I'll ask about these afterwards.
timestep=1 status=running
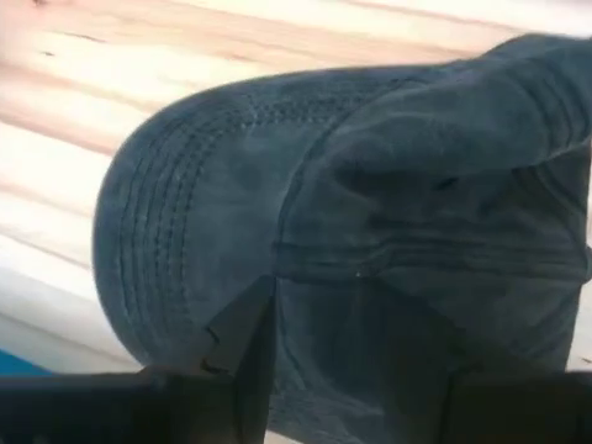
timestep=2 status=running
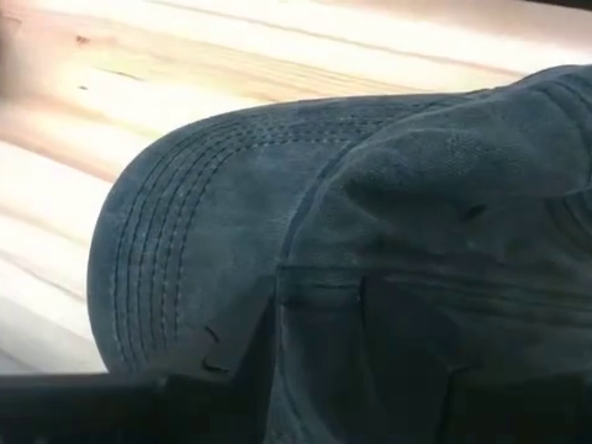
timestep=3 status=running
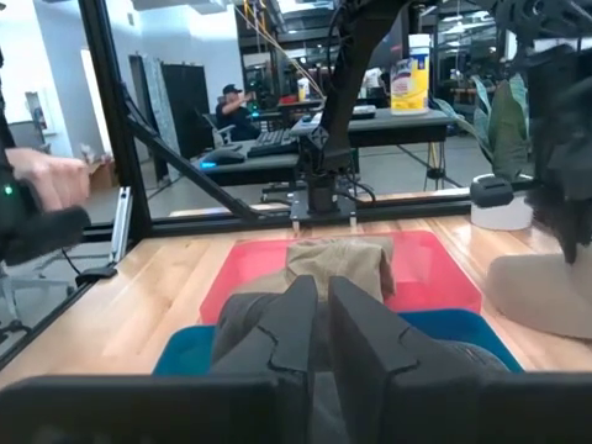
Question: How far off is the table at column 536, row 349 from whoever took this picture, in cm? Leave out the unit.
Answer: 38.0

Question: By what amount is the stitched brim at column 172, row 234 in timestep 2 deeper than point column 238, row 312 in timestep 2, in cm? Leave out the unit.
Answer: 6.1

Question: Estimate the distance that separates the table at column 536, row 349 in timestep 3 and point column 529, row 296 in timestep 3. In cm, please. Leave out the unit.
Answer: 5.9

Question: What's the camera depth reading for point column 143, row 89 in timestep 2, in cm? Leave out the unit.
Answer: 21.6

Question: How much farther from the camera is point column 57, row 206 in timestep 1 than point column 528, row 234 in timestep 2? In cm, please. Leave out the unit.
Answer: 7.3

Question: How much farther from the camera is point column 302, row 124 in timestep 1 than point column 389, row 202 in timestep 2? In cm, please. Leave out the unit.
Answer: 3.6

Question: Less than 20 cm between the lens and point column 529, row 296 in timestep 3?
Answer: No.

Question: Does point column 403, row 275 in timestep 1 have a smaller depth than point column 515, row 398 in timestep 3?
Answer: No.

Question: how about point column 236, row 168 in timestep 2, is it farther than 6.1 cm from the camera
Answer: Yes.

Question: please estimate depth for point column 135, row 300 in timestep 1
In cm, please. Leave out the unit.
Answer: 16.1

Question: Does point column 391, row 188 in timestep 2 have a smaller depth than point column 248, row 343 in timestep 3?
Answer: No.

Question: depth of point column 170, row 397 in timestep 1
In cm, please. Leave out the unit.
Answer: 3.5

